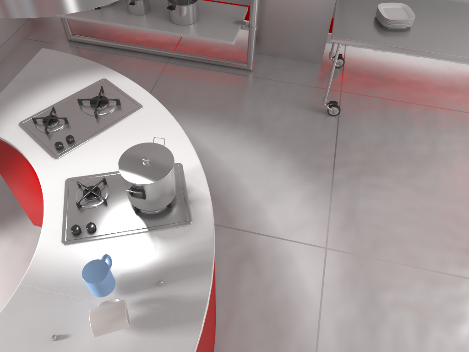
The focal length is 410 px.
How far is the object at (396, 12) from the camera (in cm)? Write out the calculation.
Opposite edges: (379, 11), (413, 11)
Actual span ≈ 22.4 cm
Apparent span = 413 - 379 = 34 px
Depth = focal length * actual span / apparent span = 410 * 22.4 / 34 = 270.1 cm
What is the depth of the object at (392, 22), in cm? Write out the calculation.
Opposite edges: (377, 19), (413, 19)
Actual span ≈ 24.6 cm
Apparent span = 413 - 377 = 36 px
Depth = focal length * actual span / apparent span = 410 * 24.6 / 36 = 280.2 cm
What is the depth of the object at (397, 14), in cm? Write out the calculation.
Opposite edges: (384, 17), (408, 17)
Actual span ≈ 16.8 cm
Apparent span = 408 - 384 = 24 px
Depth = focal length * actual span / apparent span = 410 * 16.8 / 24 = 287.0 cm
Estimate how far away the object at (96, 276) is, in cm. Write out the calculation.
Opposite edges: (92, 260), (108, 294)
Actual span ≈ 11.8 cm
Apparent span = sqrt((108 - 92)^2 + (294 - 260)^2) = 38 px
Depth = focal length * actual span / apparent span = 410 * 11.8 / 38 = 127.3 cm
